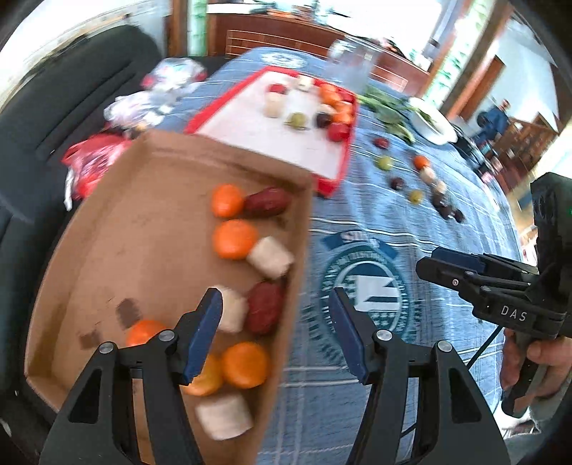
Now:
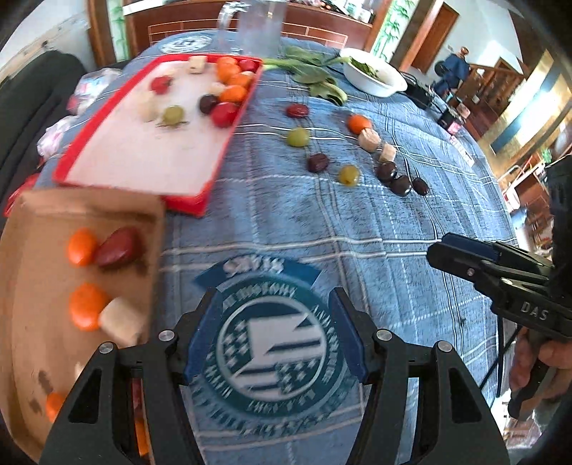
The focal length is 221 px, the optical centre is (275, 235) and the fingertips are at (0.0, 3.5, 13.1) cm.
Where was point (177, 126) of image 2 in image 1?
[298, 128]
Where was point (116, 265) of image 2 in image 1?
[264, 214]
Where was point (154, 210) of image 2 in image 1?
[304, 182]
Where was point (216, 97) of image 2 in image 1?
[329, 116]
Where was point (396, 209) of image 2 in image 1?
[442, 227]
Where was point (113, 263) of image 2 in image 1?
[267, 211]
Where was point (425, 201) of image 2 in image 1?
[461, 227]
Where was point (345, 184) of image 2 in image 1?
[412, 202]
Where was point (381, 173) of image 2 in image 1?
[435, 200]
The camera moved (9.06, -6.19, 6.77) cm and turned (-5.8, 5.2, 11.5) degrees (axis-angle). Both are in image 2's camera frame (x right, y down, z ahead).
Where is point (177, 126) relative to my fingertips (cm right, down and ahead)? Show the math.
Match in image 1: (298, 128)
Lens distortion: too large to triangulate
Depth ≈ 22.5 cm
Right of the camera ≈ -11.9 cm
Down from the camera ≈ -13.2 cm
From the fingertips = (right, down, depth) - fingertips = (-11.9, -13.2, 22.5) - (0.0, 3.5, 13.1) = (-11.9, -16.7, 9.4) cm
Would the fingertips close on that exact spot? no
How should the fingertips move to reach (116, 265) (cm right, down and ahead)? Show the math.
Match in image 1: (264, 214)
Lens distortion: too large to triangulate
Depth ≈ 13.8 cm
Right of the camera ≈ -12.4 cm
Down from the camera ≈ 2.3 cm
From the fingertips = (right, down, depth) - fingertips = (-12.4, 2.3, 13.8) - (0.0, 3.5, 13.1) = (-12.4, -1.2, 0.7) cm
Would the fingertips close on that exact spot? no
